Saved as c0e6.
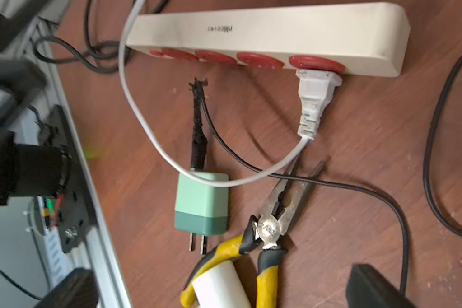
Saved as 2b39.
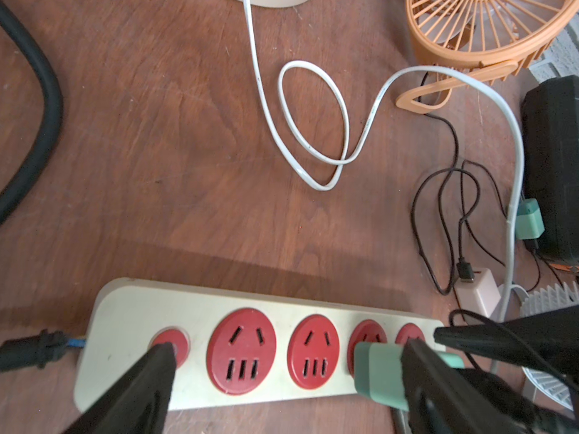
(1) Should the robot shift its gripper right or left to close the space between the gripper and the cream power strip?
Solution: left
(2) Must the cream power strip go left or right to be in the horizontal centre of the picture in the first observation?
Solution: left
